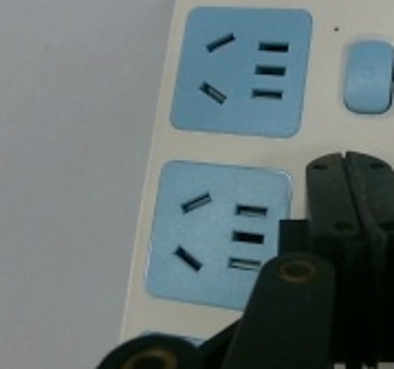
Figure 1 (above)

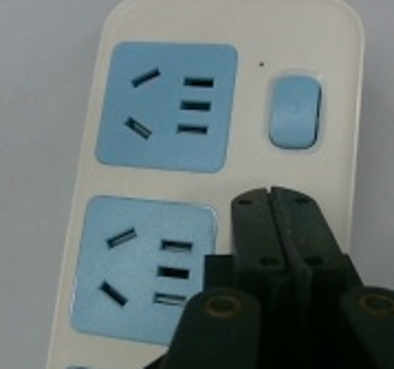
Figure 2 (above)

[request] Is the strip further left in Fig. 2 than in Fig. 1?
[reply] yes
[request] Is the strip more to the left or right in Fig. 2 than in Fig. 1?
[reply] left
